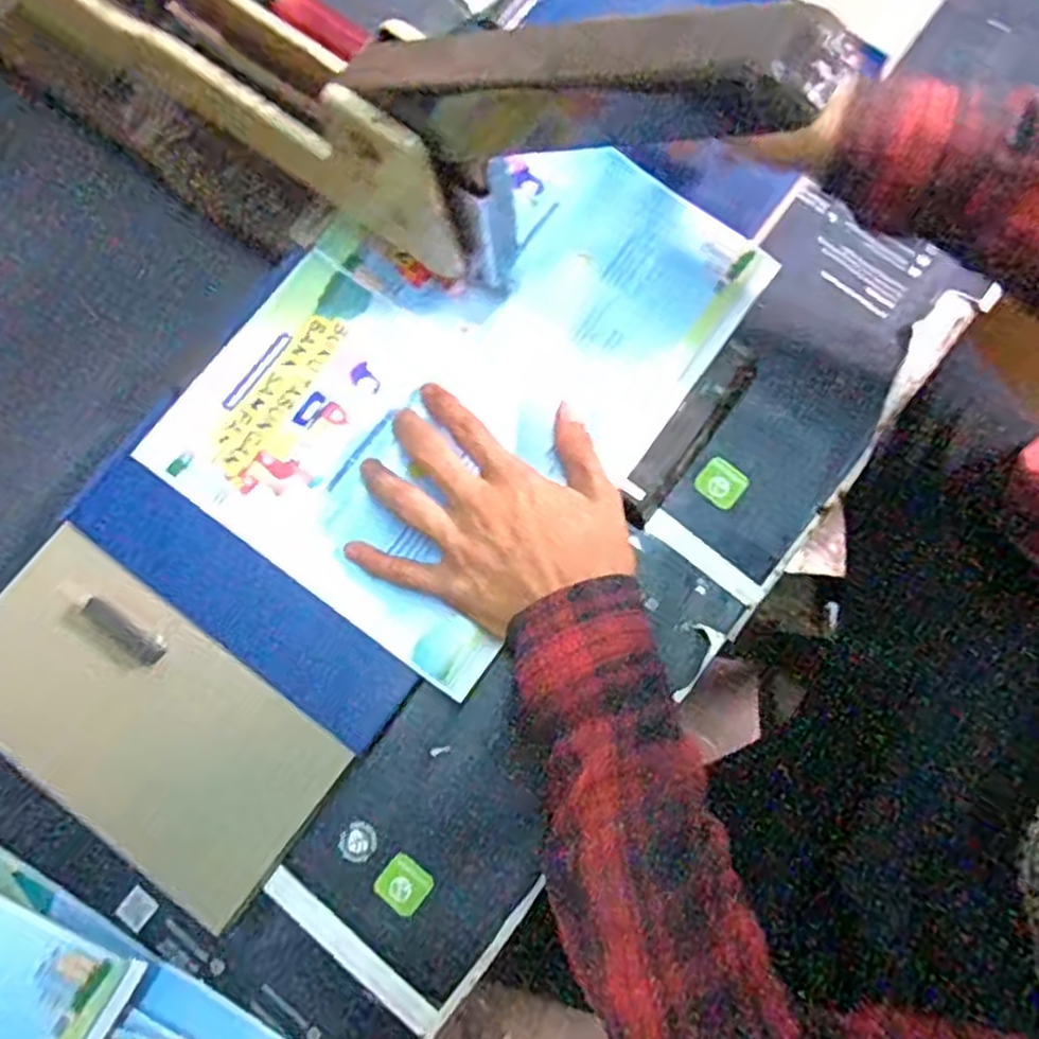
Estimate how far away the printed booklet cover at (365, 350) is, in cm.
44.4
